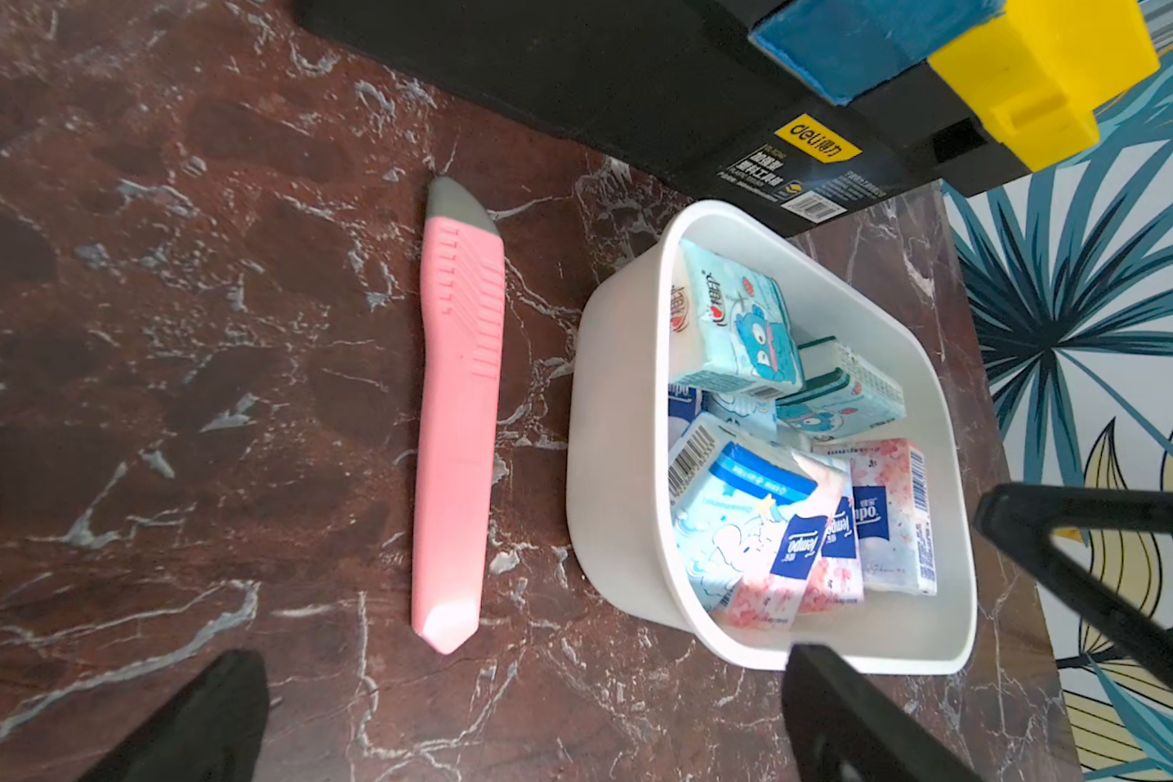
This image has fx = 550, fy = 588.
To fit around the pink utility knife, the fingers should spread 2.7 centimeters.
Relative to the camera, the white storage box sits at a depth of 27.5 centimeters.
